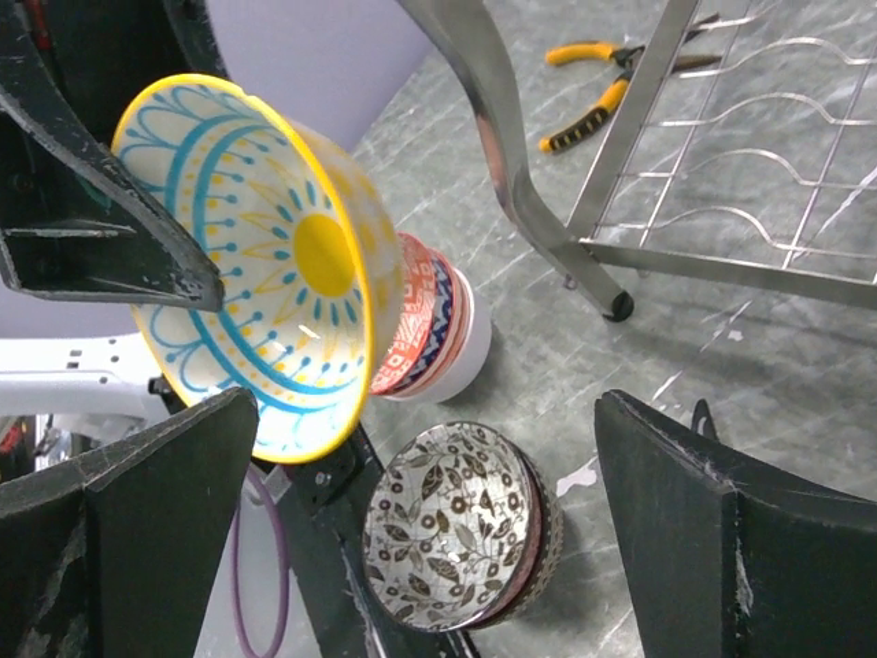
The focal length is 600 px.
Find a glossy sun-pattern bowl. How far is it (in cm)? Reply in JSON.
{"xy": [269, 195], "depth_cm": 21.5}
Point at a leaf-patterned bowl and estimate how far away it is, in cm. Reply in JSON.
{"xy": [455, 513], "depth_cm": 38.4}
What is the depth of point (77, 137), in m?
0.182
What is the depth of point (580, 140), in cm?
49.3
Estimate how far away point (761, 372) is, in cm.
33.8
